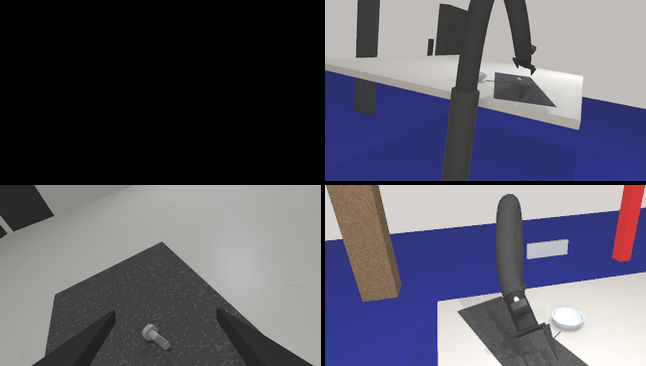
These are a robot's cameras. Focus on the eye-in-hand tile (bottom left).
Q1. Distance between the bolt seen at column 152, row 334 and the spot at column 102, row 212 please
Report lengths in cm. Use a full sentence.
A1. The segment joining the bolt seen at column 152, row 334 and the spot at column 102, row 212 has a length of 61.3 cm.

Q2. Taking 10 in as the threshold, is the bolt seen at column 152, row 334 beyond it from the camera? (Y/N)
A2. N

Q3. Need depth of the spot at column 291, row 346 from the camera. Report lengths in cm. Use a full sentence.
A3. Measured from the camera, the spot at column 291, row 346 is 15.5 cm away.

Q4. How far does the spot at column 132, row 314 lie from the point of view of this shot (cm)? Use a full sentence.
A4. The spot at column 132, row 314 sits 24.1 cm from the camera.

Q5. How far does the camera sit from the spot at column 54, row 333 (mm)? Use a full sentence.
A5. Along the camera's viewing axis, the spot at column 54, row 333 is 263 mm out.

